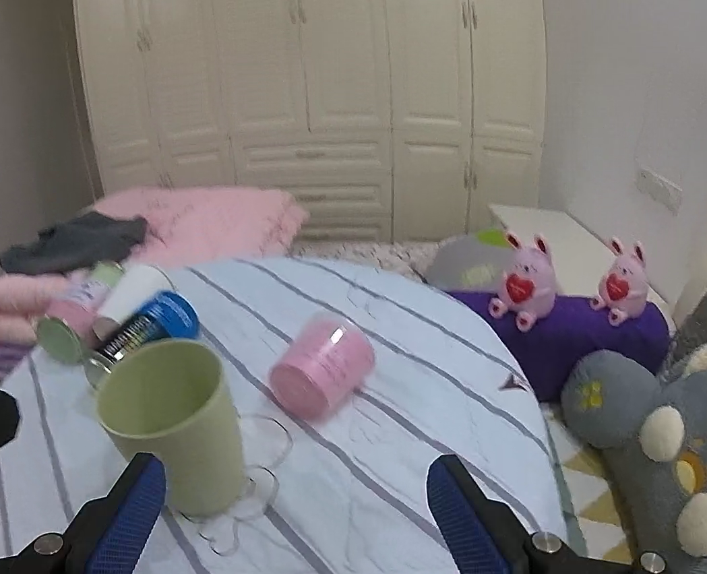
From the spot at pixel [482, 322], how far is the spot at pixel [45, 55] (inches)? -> It comes to 149.9in.
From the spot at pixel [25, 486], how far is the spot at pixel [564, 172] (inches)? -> It comes to 81.6in.
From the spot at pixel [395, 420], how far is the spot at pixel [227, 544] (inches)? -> It comes to 6.3in.
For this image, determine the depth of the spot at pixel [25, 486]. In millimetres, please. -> Maybe 223mm.
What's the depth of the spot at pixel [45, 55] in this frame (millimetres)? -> 2346mm or so.
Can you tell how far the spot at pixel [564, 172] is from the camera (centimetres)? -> Its depth is about 171.8cm.
